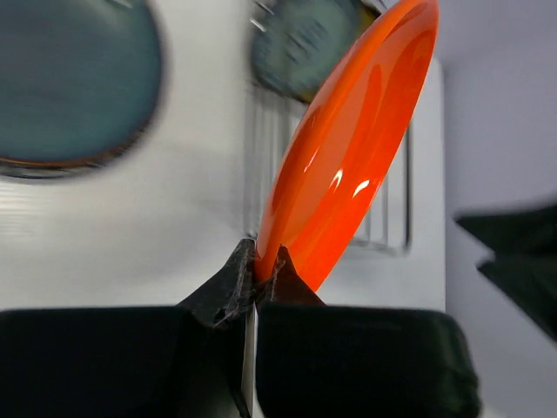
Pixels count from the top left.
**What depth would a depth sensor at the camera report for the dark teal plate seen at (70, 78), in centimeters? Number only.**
28.5

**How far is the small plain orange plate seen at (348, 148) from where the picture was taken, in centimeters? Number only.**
19.6

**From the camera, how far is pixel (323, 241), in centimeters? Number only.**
20.8

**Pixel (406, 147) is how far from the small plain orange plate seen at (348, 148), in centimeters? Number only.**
60.3

